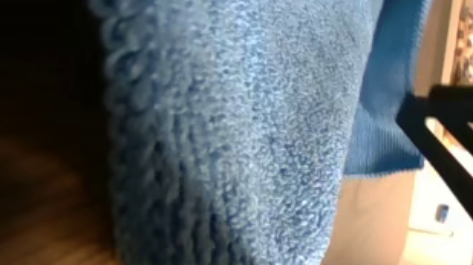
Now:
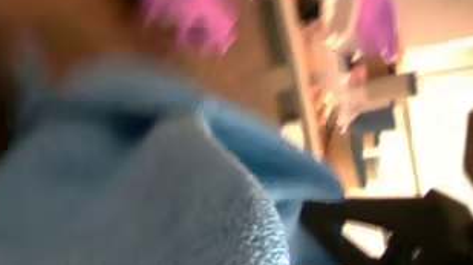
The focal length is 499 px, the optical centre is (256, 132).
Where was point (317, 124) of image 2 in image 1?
[453, 62]
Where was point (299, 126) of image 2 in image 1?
[435, 59]
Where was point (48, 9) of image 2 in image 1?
out of view
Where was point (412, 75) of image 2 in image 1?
out of view
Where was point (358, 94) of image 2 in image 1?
out of view
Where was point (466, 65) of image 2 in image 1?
out of view
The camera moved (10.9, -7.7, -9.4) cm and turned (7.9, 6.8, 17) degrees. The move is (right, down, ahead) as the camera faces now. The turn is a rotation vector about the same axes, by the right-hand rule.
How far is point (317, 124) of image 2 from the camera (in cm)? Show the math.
Same point in image 1: (453, 62)
Lens distortion: small
With the camera's turn undone = (453, 62) rotated by (-7.9, -6.8, -17) degrees = (368, 88)
Shift in x = 368 - 317 = 51 px
Pixels from centre = 368 - 256 = 112 px
Depth = (focal length * move right - pixels from centre * move ahead) / shift = (499 * 10.9 - 112 * (-9.4)) / 51 = (5439.1 - (-1052.8)) / 51 = 6491.9 / 51 = 127.3 cm
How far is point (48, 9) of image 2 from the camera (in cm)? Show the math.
Same point in image 1: out of view, so can't triangulate
Depth by eye: about 34.4 cm
